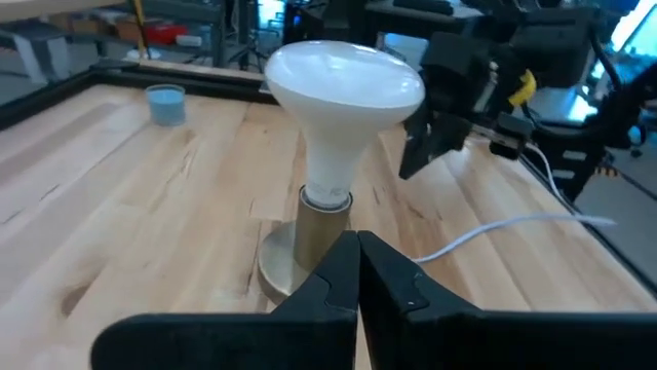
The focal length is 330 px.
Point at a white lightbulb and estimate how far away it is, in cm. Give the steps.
Location: (345, 87)
Endpoints: (268, 62), (369, 141)
Apparent size = sqrt((369 - 268)^2 + (141 - 62)^2) = 128 px
Actual size: about 6.8 cm
Depth = focal length * actual size / apparent size = 330 * 6.8 / 128 = 17.5 cm
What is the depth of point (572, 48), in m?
0.30
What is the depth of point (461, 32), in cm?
39.2
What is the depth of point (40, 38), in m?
2.20
